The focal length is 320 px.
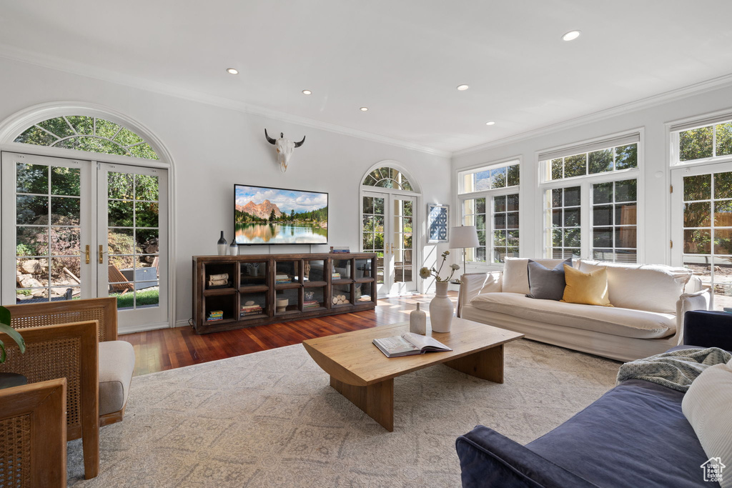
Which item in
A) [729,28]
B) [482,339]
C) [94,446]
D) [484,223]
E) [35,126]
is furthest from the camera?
[484,223]

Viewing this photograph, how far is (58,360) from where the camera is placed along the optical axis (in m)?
1.34

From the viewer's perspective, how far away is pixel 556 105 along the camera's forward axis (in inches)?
166

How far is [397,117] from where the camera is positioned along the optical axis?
467cm

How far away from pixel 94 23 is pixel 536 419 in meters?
4.25

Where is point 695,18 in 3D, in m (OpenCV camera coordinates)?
(2.61, -1.78, 2.57)

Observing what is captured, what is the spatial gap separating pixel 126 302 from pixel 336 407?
2.97 meters

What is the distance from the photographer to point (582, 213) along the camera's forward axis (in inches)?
186

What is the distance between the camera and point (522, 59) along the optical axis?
3158 millimetres

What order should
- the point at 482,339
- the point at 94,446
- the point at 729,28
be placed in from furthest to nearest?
the point at 729,28 > the point at 482,339 > the point at 94,446

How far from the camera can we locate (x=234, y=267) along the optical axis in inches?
149

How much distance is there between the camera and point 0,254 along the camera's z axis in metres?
3.00

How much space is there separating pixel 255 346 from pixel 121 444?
61.2 inches

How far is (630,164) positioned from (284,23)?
452cm

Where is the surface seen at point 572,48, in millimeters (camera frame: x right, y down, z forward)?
(1880, -1786, 2961)

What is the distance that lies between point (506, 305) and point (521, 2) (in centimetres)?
262

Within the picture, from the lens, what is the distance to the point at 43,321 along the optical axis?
6.04 feet

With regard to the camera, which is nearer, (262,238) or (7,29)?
(7,29)

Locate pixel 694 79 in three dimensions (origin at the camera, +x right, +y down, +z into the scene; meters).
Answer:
(3.58, -1.79, 3.54)

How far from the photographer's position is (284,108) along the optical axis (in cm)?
432

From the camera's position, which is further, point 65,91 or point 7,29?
point 65,91

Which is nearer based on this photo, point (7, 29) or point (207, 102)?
point (7, 29)

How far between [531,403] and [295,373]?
1.63 metres
